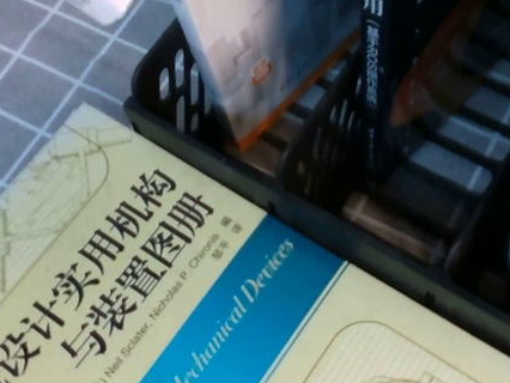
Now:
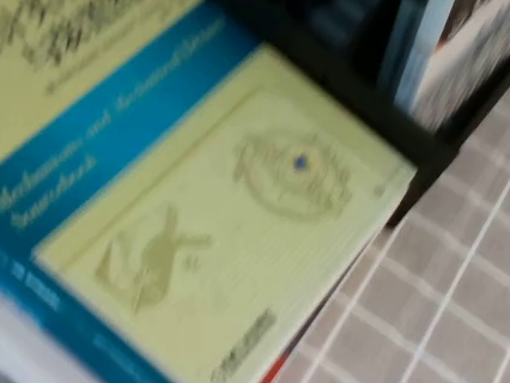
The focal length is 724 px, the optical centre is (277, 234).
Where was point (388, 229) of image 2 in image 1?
out of view
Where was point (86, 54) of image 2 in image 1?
[134, 328]
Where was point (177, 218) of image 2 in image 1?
out of view
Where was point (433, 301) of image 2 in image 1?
out of view
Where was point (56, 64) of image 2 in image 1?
[102, 350]
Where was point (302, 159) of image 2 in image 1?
out of view
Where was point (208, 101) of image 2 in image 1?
[285, 357]
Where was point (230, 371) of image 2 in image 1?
out of view
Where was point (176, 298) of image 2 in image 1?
out of view
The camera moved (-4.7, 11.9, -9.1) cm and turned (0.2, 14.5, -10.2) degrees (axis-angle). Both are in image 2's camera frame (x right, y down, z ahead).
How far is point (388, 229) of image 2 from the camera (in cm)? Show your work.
Same point in image 1: out of view, so can't triangulate
Depth ≈ 46.8 cm
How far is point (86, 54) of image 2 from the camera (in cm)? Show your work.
Same point in image 1: (134, 328)
Lens distortion: small
Corrected for the turn = (134, 328) rotated by (-0.2, -14.5, 10.2) degrees = (-87, 293)
Disparity in y = 293 - 54 = 239 px
Pixels from centre = 293 - 234 = 59 px
Depth = (focal length * move down - pixels from centre * move ahead) / disparity = (724 * 11.9 - 59 * (-9.1)) / 239 = (8615.6 - (-536.9)) / 239 = 9152.5 / 239 = 38.3 cm
